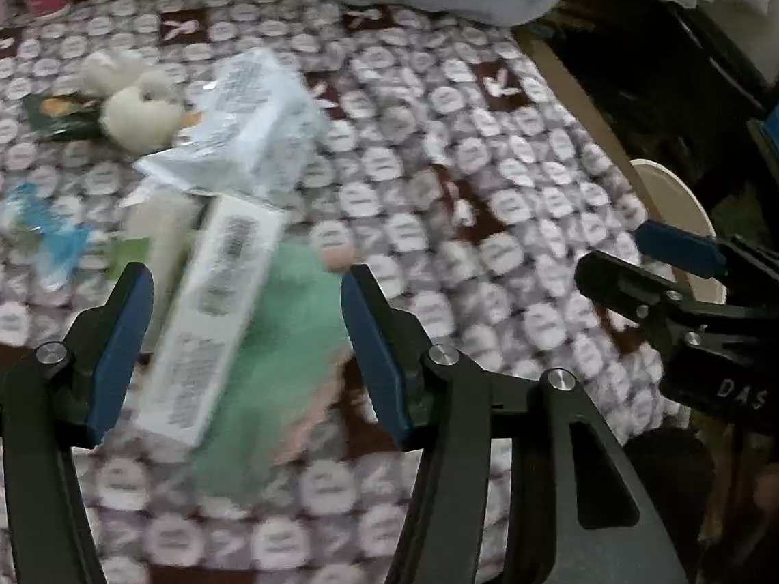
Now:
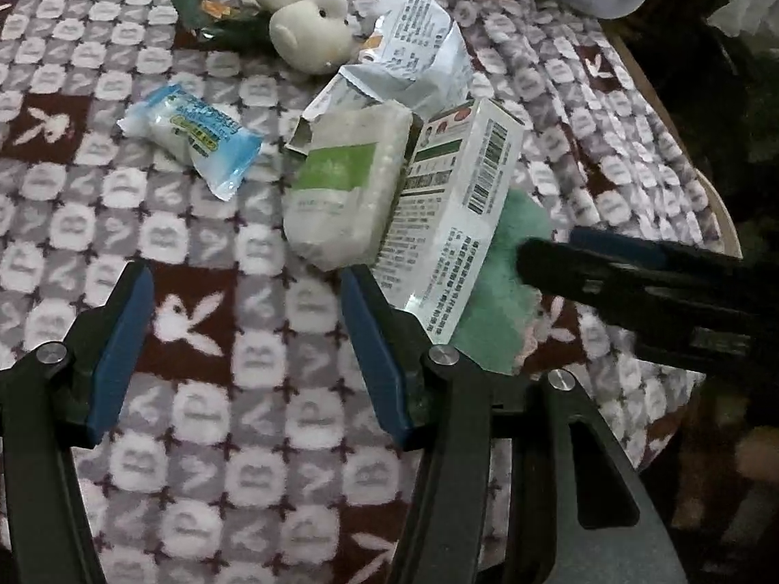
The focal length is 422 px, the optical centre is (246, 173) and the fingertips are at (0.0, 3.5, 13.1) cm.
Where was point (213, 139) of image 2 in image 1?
[39, 237]
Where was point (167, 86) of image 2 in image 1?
[24, 183]
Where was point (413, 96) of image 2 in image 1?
[213, 177]
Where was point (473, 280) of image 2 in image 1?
[226, 375]
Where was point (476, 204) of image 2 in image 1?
[215, 306]
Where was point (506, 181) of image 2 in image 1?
[257, 276]
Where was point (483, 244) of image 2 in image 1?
[229, 343]
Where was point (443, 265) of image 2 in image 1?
[175, 367]
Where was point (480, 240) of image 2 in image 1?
[226, 340]
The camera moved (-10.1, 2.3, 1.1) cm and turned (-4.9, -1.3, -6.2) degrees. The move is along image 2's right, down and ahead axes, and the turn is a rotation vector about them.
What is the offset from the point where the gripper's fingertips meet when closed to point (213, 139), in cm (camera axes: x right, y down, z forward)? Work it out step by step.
Match in image 1: (39, 237)
Lens distortion: too large to triangulate
Depth by eye ≈ 21.9 cm
Right of the camera = (x − centre x) × depth ÷ focal length = (213 − 246) × 21.9 ÷ 422 = -1.7 cm
Down from the camera = (y − centre y) × depth ÷ focal length = (139 − 173) × 21.9 ÷ 422 = -1.8 cm
From the fingertips = (right, down, depth) − fingertips = (-1.7, -1.8, 21.9) − (0.0, 3.5, 13.1) = (-1.7, -5.3, 8.8) cm
If I closed now, would that point be between the fingertips? no
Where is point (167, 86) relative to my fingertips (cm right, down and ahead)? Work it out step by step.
Match in image 1: (24, 183)
Lens distortion: too large to triangulate
Depth by eye ≈ 27.5 cm
Right of the camera ≈ -5.3 cm
Down from the camera ≈ -5.9 cm
From the fingertips = (right, down, depth) − fingertips = (-5.3, -5.9, 27.5) − (0.0, 3.5, 13.1) = (-5.3, -9.4, 14.4) cm
If I closed now, would that point be between the fingertips? no
